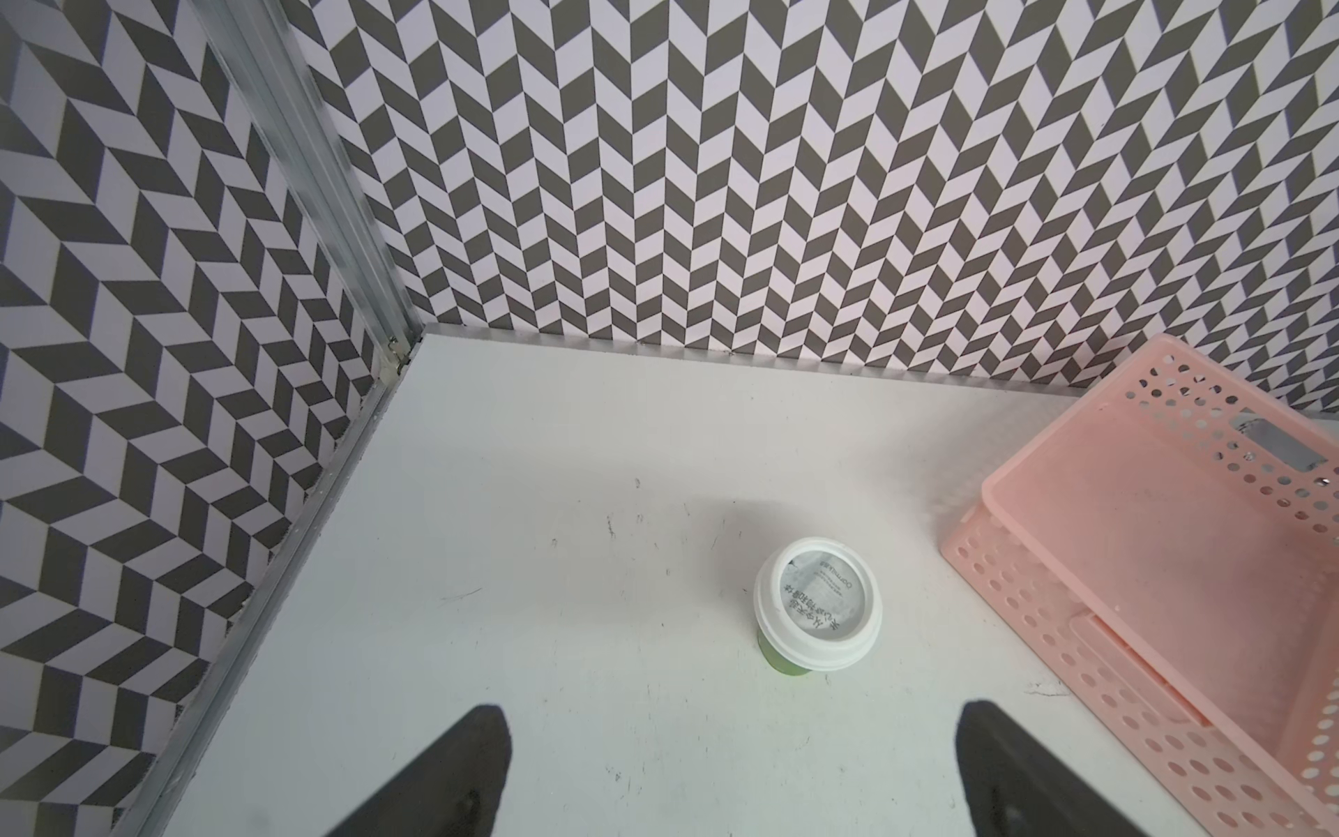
Horizontal move in the image needed to bring the small round green-sided yogurt tub seen at (x=816, y=591) to the pink perforated basket seen at (x=1146, y=542): right.
the small round green-sided yogurt tub seen at (x=816, y=591) is the destination; in depth from the camera, the pink perforated basket seen at (x=1146, y=542) goes closer
